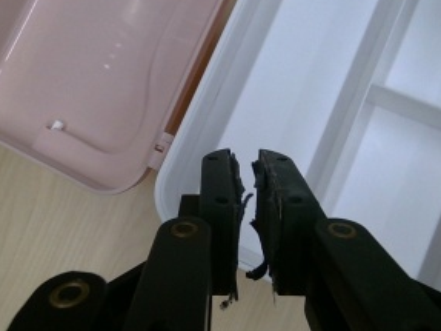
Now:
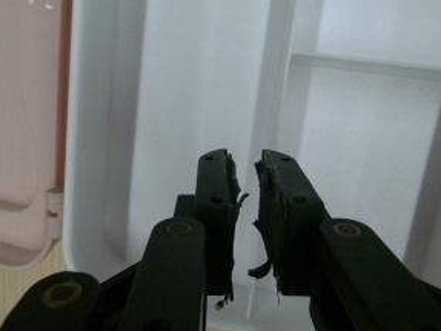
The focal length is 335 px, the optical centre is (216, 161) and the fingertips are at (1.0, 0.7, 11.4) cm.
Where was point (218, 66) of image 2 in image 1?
[309, 83]
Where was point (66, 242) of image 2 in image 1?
[161, 180]
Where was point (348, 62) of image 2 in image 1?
[405, 102]
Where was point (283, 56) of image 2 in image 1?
[361, 82]
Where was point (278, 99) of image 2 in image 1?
[348, 117]
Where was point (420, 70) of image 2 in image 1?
out of view
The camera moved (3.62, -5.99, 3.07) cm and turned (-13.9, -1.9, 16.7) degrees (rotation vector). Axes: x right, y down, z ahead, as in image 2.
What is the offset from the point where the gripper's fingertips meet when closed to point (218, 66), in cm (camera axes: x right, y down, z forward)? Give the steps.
Same point in image 1: (309, 83)
Lens distortion: small
With the camera's turn undone = (309, 83) rotated by (13.9, 1.9, -16.7) degrees = (289, -39)
Shift in y = -39 - 66 = -105 px
Pixels from centre = -39 - 161 = -200 px
Depth = (focal length * move down - pixels from centre * move ahead) / shift = (335 * (-5.99) - (-200) * 3.07) / (-105) = (-2006.65 - (-614)) / (-105) = -1392.65 / (-105) = 13.3 cm
Right of the camera = (x - centre x) * depth / focal length = (218 - 216) * 13.3 / 335 = 0.1 cm
Down from the camera = (y - centre y) * depth / focal length = (66 - 161) * 13.3 / 335 = -3.8 cm
From the fingertips = (right, down, depth) - fingertips = (0.1, -3.8, 13.3) - (1.0, 0.7, 11.4) = (-0.9, -4.5, 1.9) cm
Between the fingers? no
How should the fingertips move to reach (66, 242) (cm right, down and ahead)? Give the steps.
Same point in image 1: (161, 180)
Lens distortion: small
With the camera's turn undone = (161, 180) rotated by (13.9, 1.9, -16.7) degrees = (168, 113)
Shift in y = 113 - 242 = -129 px
Pixels from centre = 113 - 161 = -48 px
Depth = (focal length * move down - pixels from centre * move ahead) / shift = (335 * (-5.99) - (-48) * 3.07) / (-129) = (-2006.65 - (-147.36)) / (-129) = -1859.29 / (-129) = 14.4 cm
Right of the camera = (x - centre x) * depth / focal length = (66 - 216) * 14.4 / 335 = -6.4 cm
Down from the camera = (y - centre y) * depth / focal length = (242 - 161) * 14.4 / 335 = 3.5 cm
From the fingertips = (right, down, depth) - fingertips = (-6.4, 3.5, 14.4) - (1.0, 0.7, 11.4) = (-7.4, 2.8, 3.0) cm
Between the fingers? no
